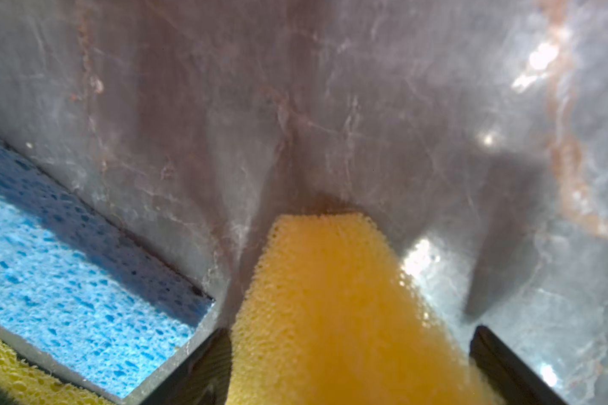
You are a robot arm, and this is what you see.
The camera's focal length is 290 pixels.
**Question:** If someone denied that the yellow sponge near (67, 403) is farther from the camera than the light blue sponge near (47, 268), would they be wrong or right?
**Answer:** wrong

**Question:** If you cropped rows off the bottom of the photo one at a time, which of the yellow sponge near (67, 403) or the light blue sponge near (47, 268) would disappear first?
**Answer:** the yellow sponge

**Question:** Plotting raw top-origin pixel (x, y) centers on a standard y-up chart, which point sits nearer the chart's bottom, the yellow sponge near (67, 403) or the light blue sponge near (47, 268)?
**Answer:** the light blue sponge

